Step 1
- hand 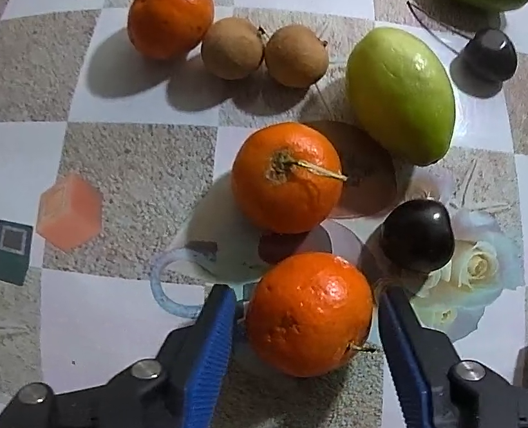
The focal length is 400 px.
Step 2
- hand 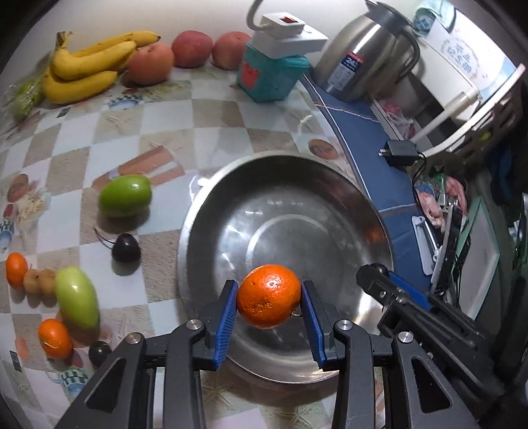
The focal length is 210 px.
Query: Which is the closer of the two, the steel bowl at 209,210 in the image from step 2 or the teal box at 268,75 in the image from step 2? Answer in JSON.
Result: {"estimate": "steel bowl"}
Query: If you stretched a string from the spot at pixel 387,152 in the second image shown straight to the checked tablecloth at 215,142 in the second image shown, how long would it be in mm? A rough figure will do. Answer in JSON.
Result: {"estimate_mm": 320}
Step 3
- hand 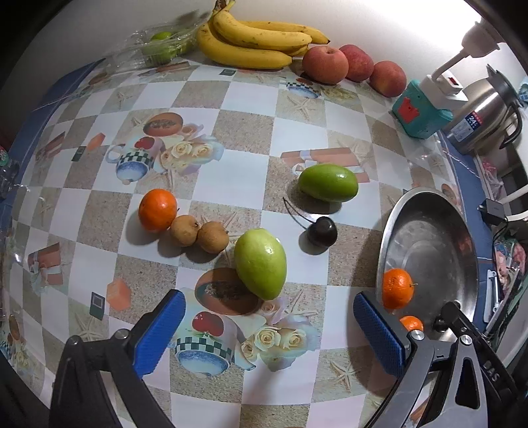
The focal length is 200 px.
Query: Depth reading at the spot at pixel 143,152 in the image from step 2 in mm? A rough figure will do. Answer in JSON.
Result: {"estimate_mm": 193}
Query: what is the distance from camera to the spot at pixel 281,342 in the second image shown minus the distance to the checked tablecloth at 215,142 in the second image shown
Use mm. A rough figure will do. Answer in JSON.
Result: {"estimate_mm": -61}
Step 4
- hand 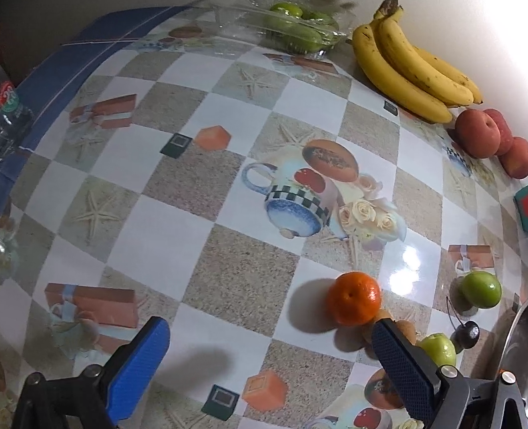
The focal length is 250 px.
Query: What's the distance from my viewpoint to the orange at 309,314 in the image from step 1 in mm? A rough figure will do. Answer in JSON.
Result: {"estimate_mm": 104}
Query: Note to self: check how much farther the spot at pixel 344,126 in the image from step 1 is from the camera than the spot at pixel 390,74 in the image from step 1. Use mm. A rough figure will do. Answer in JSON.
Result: {"estimate_mm": 31}
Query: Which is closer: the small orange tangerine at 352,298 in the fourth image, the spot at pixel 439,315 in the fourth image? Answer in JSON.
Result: {"estimate": "small orange tangerine at 352,298 in the fourth image"}
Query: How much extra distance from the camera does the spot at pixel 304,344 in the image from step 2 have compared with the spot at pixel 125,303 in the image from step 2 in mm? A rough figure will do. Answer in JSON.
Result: {"estimate_mm": 35}
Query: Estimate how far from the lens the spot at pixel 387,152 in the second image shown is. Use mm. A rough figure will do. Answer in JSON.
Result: {"estimate_mm": 341}
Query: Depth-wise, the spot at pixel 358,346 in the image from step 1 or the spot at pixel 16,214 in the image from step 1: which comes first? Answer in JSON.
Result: {"estimate": "spot at pixel 358,346 in the image from step 1"}
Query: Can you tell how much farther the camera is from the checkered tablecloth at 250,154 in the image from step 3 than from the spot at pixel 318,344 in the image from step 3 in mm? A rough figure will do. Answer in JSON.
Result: {"estimate_mm": 36}
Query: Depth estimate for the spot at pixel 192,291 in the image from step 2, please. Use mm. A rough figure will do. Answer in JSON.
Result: {"estimate_mm": 136}
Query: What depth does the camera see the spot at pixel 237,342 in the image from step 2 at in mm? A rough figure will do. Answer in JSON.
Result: {"estimate_mm": 146}
